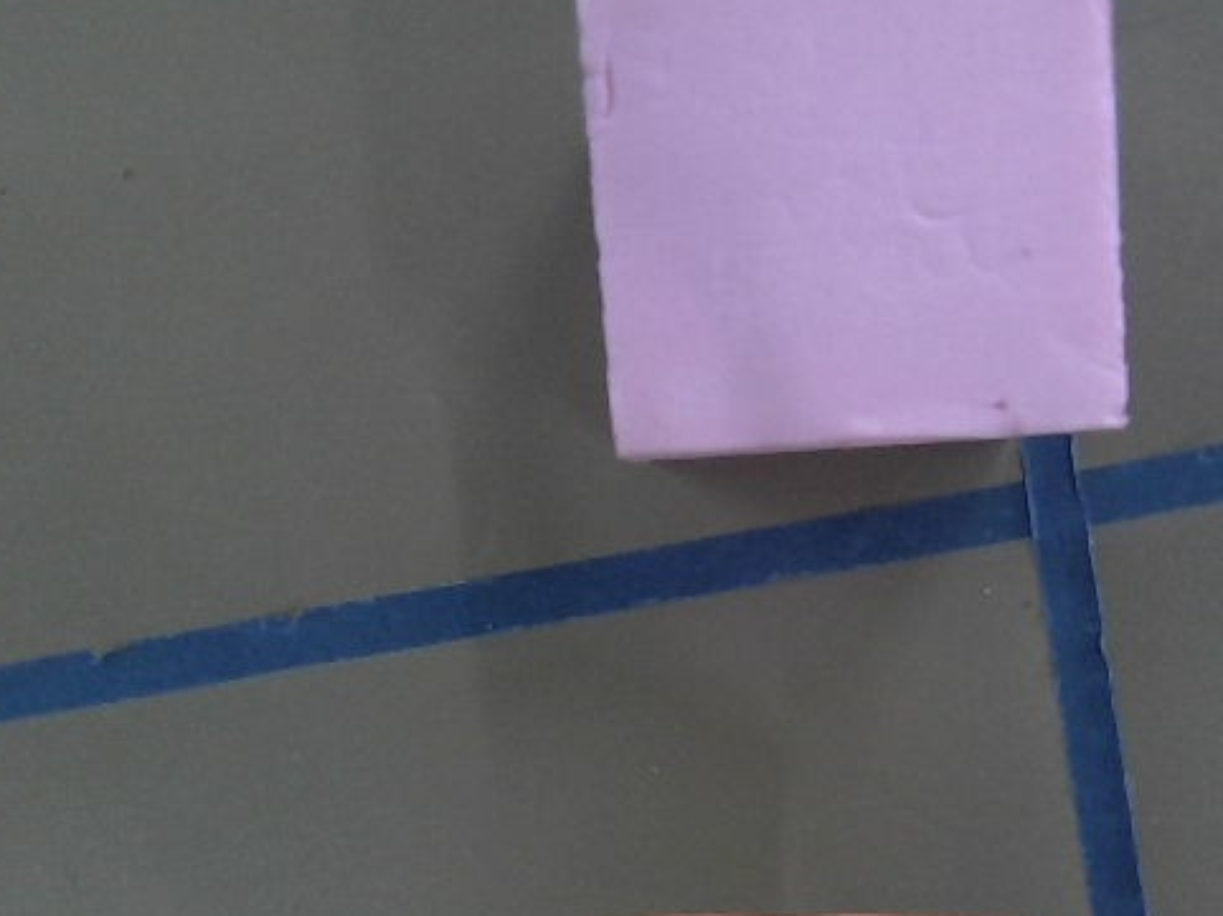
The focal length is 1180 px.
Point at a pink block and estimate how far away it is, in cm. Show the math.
Location: (856, 181)
Opposite edges: (597, 216), (1114, 194)
Size in the image = sqrt((1114 - 597)^2 + (216 - 194)^2) = 517 px
Actual size: about 6.1 cm
Distance = focal length * actual size / size in the image = 1180 * 6.1 / 517 = 13.9 cm
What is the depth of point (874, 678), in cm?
20.4
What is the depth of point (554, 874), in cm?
20.8
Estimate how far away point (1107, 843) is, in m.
0.21
